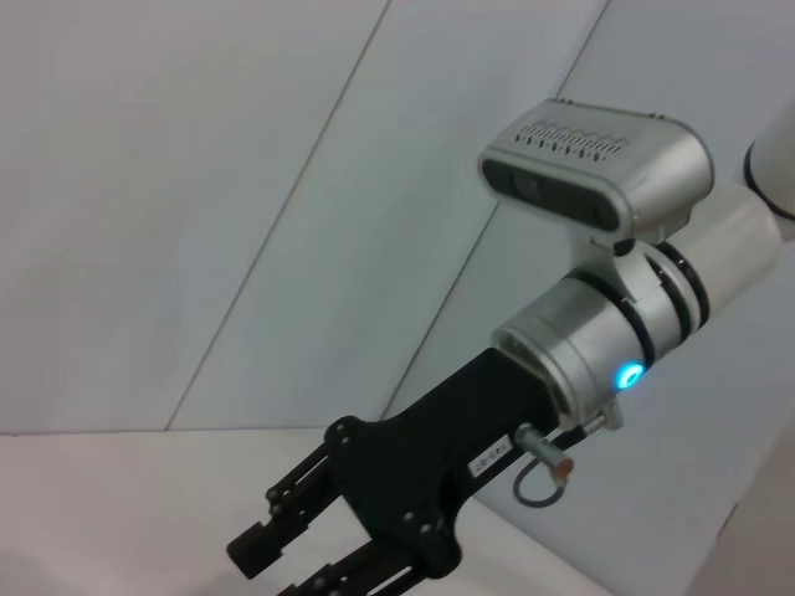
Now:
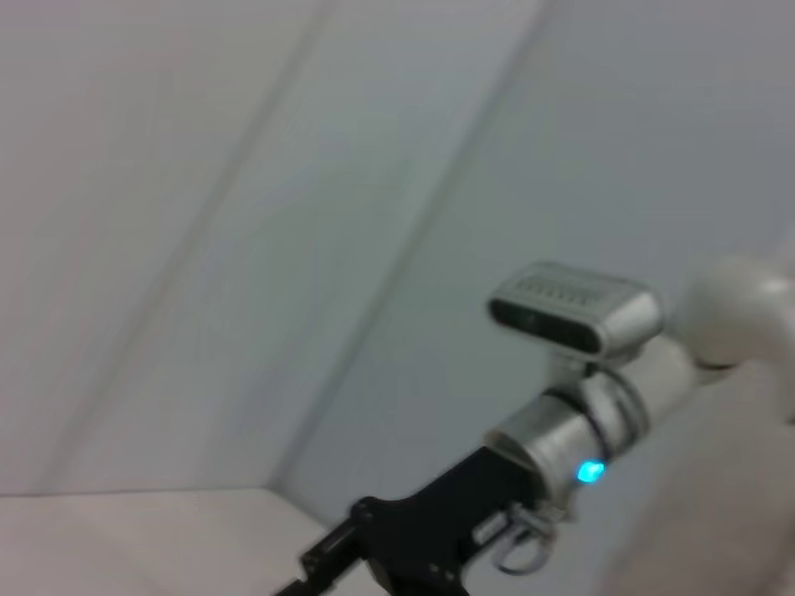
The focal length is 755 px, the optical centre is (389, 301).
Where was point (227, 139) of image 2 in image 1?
[326, 79]
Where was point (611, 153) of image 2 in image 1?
[721, 84]
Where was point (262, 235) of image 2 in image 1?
[358, 178]
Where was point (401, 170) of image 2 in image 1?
[496, 107]
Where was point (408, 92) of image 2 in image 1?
[505, 23]
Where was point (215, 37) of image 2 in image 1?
out of view
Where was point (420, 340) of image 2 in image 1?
[511, 284]
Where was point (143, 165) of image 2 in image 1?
[245, 108]
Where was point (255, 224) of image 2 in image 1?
[351, 166]
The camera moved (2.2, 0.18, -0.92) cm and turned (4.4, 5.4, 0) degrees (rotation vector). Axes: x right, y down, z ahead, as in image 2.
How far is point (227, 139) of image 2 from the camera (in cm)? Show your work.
In image 1: (326, 79)
Lens distortion: small
Without the rotation = (326, 79) rotated by (-4.4, -5.4, 0) degrees = (255, 138)
Shift in x = 255 - 227 = 28 px
Pixels from centre = 255 - 389 = -134 px
Depth = (focal length · move right - pixels from centre · move ahead) / shift = (755 · 2.2 - (-134) · (-0.92)) / 28 = (1661 - 123.28) / 28 = 1537.72 / 28 = 54.9 cm
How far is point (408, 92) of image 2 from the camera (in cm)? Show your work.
In image 1: (505, 23)
Lens distortion: small
Without the rotation = (505, 23) rotated by (-4.4, -5.4, 0) degrees = (431, 90)
Shift in x = 431 - 408 = 23 px
Pixels from centre = 431 - 389 = 42 px
Depth = (focal length · move right - pixels from centre · move ahead) / shift = (755 · 2.2 - 42 · (-0.92)) / 23 = (1661 - (-38.64)) / 23 = 1699.64 / 23 = 73.9 cm
